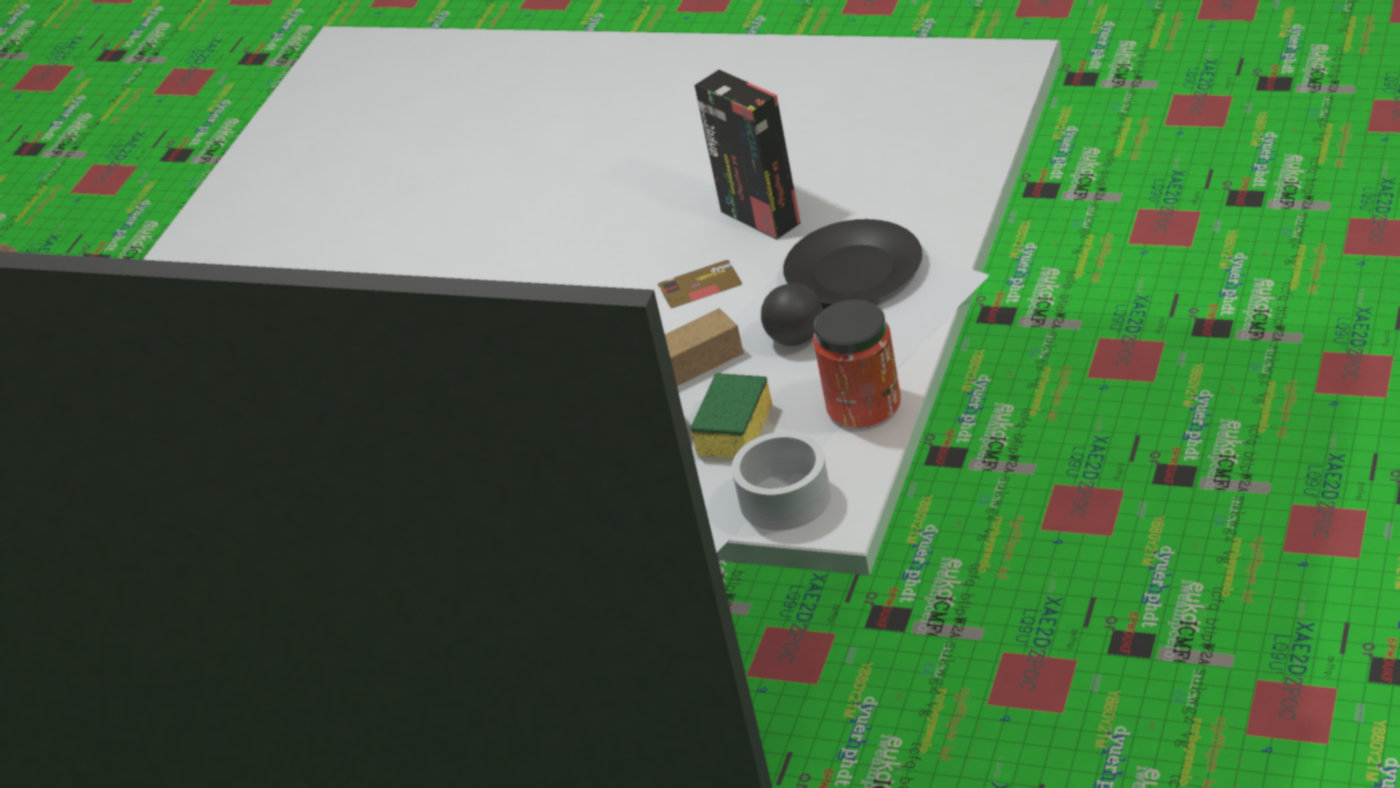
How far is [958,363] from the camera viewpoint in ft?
11.86

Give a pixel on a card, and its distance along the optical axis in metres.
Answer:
(699, 283), 2.695 metres

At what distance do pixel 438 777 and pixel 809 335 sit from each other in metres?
0.66

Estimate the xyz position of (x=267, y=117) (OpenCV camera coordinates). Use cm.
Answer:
(-56.3, -36.0, 314.4)

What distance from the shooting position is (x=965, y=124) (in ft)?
9.34

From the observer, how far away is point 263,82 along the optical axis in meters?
4.63

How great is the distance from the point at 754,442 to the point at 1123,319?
4.499ft

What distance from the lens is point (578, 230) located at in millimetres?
2819

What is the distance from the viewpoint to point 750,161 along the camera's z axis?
2683 millimetres

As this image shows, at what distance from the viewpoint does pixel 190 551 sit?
2.06m

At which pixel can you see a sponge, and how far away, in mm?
[731,414], 2448 mm

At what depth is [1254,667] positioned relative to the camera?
10.003ft

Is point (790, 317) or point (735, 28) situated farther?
point (735, 28)

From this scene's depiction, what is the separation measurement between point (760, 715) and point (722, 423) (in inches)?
31.44

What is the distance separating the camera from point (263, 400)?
6.253ft

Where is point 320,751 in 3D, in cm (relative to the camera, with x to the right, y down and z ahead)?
(-34.6, 32.6, 220.2)

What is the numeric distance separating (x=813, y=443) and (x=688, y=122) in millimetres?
704

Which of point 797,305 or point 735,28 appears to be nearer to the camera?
point 797,305

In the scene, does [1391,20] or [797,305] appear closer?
[797,305]
